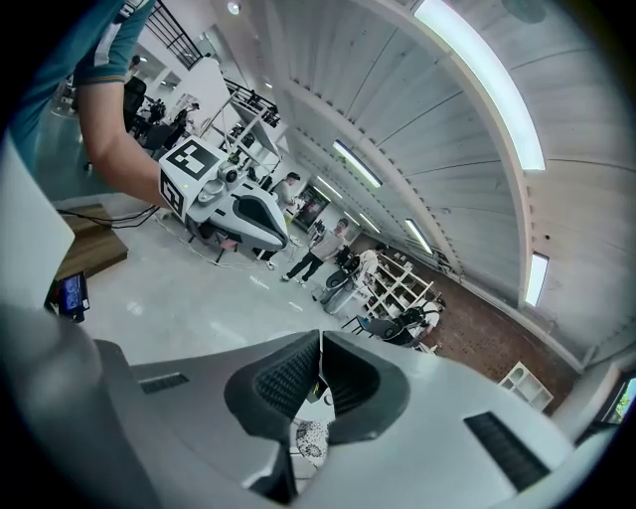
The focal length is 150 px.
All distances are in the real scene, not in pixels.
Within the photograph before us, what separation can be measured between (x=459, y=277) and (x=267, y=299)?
5135 millimetres

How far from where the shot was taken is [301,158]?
211.59 inches

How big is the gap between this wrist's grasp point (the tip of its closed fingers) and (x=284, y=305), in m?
2.683

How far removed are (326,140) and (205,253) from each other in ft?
13.685

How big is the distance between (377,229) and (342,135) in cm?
388.4

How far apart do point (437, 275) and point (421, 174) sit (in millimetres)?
3927

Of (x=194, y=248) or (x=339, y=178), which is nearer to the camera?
(x=194, y=248)

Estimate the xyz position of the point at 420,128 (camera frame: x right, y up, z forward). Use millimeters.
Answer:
(1428, 1820, 1529)

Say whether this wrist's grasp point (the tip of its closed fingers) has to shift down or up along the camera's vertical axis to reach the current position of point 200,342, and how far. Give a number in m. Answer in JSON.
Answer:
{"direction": "down", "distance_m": 0.777}

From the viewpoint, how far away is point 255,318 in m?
1.913

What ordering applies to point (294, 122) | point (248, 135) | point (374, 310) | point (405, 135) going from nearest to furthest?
point (405, 135), point (248, 135), point (294, 122), point (374, 310)

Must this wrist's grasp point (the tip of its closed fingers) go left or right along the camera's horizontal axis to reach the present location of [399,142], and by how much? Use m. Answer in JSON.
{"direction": "right", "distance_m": 1.393}

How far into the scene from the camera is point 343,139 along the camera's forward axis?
317.9 centimetres

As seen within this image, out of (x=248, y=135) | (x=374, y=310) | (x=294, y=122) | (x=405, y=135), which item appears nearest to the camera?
(x=405, y=135)

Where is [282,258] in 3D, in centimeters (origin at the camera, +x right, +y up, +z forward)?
(-104.4, -5.5, 418.4)

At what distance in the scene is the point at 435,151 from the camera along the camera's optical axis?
1682 mm

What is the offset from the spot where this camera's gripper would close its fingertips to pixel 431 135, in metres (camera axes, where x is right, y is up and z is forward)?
(1.568, 1.751, 1.387)

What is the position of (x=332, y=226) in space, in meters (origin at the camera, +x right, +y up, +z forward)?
(0.494, 1.231, 5.973)

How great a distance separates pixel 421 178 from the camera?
2.472 meters

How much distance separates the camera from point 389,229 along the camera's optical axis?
5.998 m

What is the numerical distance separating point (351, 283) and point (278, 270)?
168.3 centimetres

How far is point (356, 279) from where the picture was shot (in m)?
3.137

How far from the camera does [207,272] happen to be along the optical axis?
1871 mm

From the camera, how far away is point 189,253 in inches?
72.98

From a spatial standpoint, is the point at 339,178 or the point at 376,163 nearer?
the point at 376,163

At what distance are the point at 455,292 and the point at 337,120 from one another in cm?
564.5

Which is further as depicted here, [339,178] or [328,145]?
[339,178]
